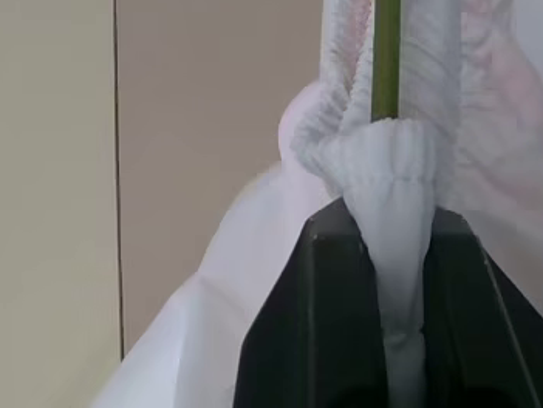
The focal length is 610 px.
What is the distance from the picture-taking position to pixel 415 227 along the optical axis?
0.072 m

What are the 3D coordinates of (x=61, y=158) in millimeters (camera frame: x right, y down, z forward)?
(-113, -25, 338)

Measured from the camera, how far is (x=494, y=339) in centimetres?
6.2

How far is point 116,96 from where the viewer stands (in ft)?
1.079

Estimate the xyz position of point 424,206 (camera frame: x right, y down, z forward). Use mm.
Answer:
(19, 0, 73)

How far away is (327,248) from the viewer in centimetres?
7.2

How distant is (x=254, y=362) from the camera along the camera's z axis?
65 mm

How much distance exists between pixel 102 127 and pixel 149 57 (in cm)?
4.4

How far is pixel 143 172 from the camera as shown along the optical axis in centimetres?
30.1

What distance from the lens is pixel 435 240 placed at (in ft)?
0.237

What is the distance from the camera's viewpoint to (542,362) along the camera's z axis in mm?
62

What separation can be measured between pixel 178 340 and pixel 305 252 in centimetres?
16.4

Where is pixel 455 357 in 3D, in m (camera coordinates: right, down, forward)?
(0.019, 0.016, 0.061)

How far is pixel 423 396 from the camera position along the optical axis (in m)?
0.068
